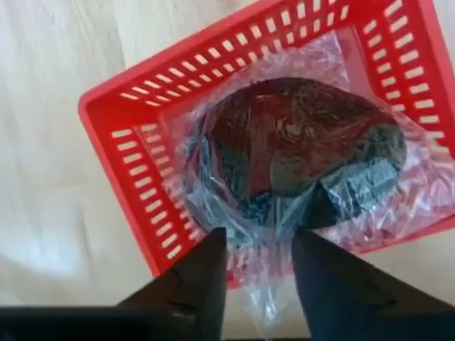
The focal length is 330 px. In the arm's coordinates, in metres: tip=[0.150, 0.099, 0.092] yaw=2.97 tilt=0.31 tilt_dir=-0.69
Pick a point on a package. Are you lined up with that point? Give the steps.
Package: at (302, 157)
Spot straight below the gripper: (265, 227)
Error right in the image ≈ 0.013 m
Error up in the image ≈ 0.026 m
Image right, in the arm's axes = (cos(yaw), sin(yaw)) = (cos(2.97), sin(2.97)) = (-0.985, 0.171)
Image up, in the arm's axes = (-sin(yaw), cos(yaw)) = (-0.171, -0.985)
Move = error right × image right + error up × image up = 0.013 × (-0.985, 0.171) + 0.026 × (-0.171, -0.985) = (-0.017, -0.023) m
Target = tip + move = (0.150, 0.099) + (-0.017, -0.023) = (0.133, 0.076) m
Distance to move = √((-0.017)² + (-0.023)²) = 0.029 m
Lined up (within 0.02 m)? 0.029 ≥ 0.02, so no
